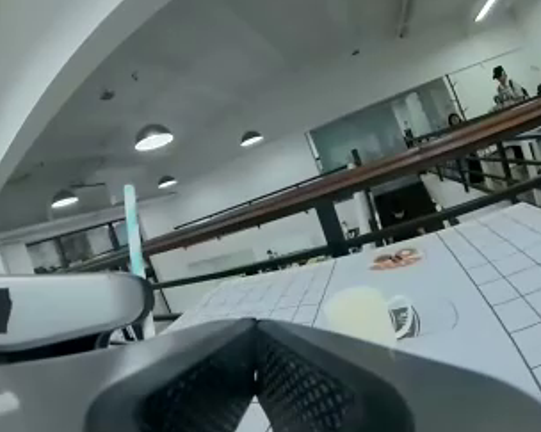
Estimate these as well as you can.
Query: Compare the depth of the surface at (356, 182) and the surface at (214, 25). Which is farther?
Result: the surface at (214, 25)
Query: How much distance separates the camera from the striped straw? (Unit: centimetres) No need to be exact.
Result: I can't tell, because I don't see any striped straw.
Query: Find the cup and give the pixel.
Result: (358, 312)
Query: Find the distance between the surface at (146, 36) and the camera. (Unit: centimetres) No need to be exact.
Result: 239cm
